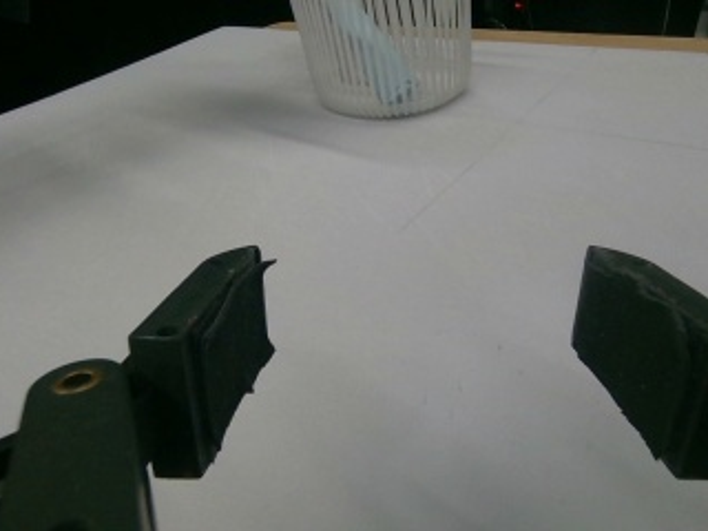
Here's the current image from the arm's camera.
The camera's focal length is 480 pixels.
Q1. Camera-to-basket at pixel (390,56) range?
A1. ~30.8 cm

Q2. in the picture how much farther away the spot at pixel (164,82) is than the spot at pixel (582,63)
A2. ~14.3 cm

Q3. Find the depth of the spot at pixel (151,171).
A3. ~34.4 cm

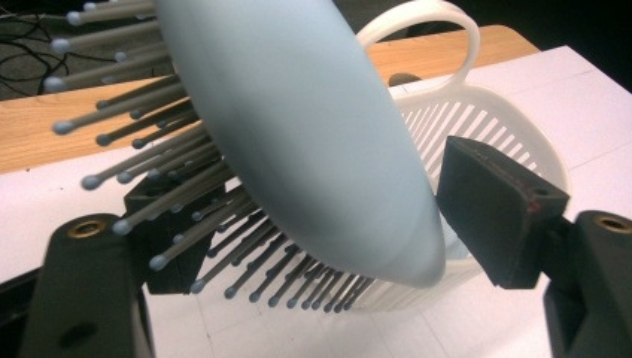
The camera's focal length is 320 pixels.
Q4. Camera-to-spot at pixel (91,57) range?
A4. ~125.9 cm

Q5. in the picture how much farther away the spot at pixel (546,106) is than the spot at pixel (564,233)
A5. ~27.7 cm

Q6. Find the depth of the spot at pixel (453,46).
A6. ~42.7 cm

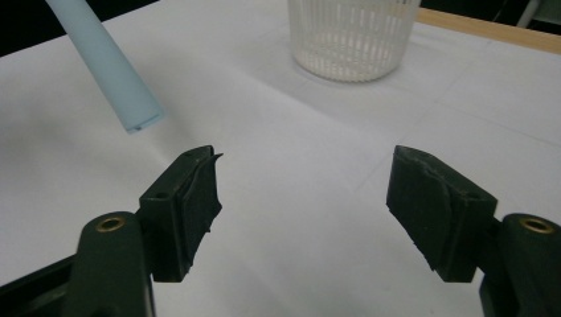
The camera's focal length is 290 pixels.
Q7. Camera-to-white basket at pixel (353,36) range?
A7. ~25.6 cm

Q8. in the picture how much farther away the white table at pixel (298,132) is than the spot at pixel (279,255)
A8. ~7.3 cm

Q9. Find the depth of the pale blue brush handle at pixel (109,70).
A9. ~19.4 cm

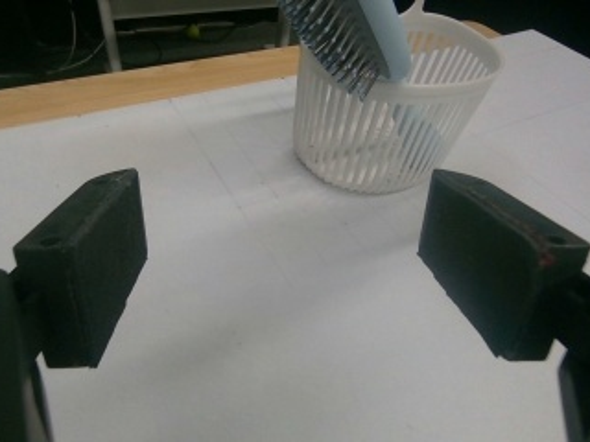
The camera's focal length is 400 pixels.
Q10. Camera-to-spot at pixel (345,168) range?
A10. ~28.9 cm

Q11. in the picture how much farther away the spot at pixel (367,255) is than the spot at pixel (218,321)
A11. ~4.9 cm

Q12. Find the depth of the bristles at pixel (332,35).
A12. ~19.2 cm

